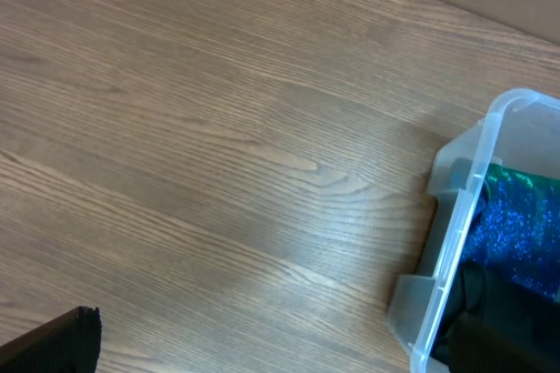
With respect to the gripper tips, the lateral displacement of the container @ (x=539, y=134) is 260 mm right.
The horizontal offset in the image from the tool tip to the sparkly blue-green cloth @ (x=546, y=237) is 288 mm right.
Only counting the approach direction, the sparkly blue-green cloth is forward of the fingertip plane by 252 mm.
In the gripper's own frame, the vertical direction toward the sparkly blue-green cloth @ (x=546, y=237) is down.
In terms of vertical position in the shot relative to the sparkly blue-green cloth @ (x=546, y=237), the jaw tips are further down.
